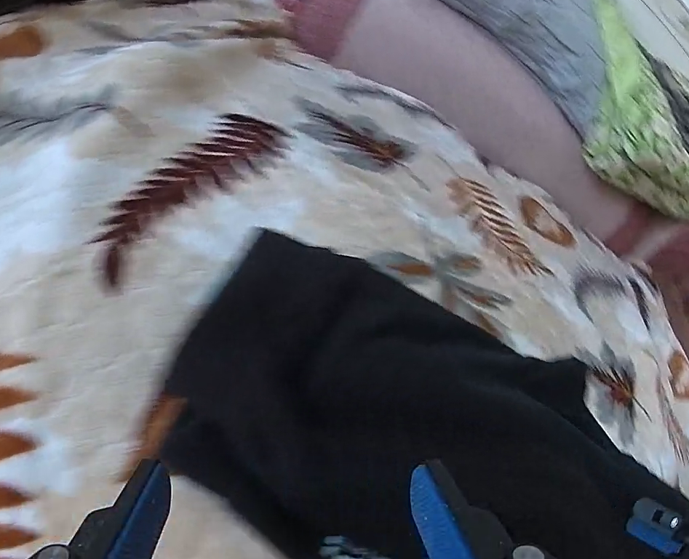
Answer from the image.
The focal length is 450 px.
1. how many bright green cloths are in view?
There is one bright green cloth, near the top right corner.
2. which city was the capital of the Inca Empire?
Cusco was the capital of the Inca Empire.
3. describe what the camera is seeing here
A black piece of clothing is spread on a cream blanket printed with brown, grey and orange leaves, with pink, grey and green fabrics at the top right and black-and-blue gripper fingers along the bottom edge.
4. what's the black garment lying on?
It's lying on a cream blanket with a leaf pattern.
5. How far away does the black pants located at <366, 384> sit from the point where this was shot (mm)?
202 mm
